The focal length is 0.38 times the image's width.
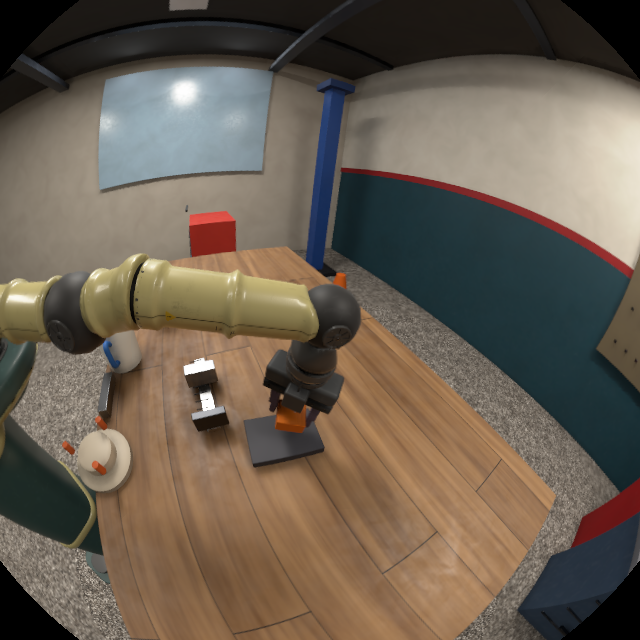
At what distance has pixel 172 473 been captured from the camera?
329mm

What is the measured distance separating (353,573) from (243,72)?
4.31 meters

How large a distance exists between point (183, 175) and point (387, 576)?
12.723 ft

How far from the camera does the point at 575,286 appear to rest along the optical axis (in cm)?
116.3

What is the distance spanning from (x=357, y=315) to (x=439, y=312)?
2698 mm

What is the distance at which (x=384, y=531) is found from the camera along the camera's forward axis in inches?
11.50

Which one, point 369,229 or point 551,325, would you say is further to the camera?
point 369,229

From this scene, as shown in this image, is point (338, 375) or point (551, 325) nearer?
point (338, 375)

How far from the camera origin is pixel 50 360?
124.5cm

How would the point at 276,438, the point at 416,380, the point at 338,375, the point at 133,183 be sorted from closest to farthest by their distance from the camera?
1. the point at 338,375
2. the point at 276,438
3. the point at 416,380
4. the point at 133,183

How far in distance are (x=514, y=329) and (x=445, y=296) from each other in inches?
35.18

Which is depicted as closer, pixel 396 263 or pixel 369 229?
pixel 396 263

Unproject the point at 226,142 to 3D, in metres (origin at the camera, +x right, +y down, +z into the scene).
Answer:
(-1.281, -2.432, 2.507)

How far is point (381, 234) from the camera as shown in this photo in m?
3.17

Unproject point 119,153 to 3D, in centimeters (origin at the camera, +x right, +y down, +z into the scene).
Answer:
(-260.8, -216.6, 181.1)

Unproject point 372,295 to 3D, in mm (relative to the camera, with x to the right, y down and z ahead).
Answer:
(651, -304, 2932)

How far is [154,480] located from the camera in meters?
0.30

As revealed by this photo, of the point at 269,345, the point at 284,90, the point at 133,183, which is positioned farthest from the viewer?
the point at 284,90

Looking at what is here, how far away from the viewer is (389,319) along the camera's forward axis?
2.50m

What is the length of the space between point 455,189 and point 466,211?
27.5 cm

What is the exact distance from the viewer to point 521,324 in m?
1.71

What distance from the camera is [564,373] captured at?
1316mm

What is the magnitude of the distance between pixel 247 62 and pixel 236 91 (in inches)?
22.13
